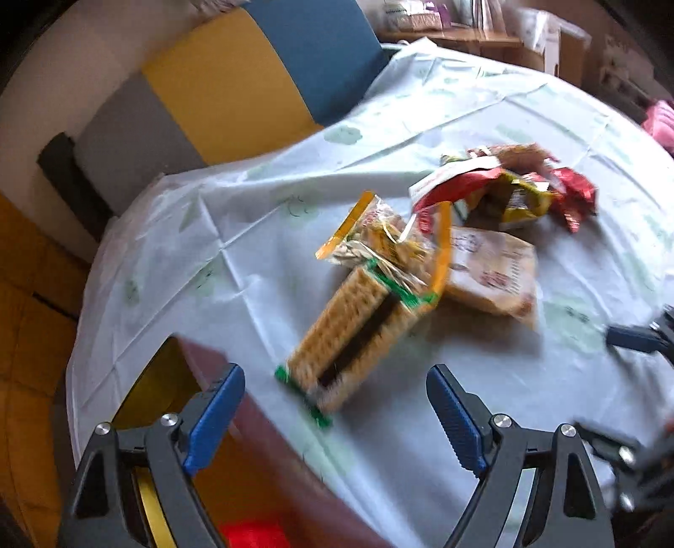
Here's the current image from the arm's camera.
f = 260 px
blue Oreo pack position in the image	no blue Oreo pack visible
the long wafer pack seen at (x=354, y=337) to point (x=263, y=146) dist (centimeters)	80
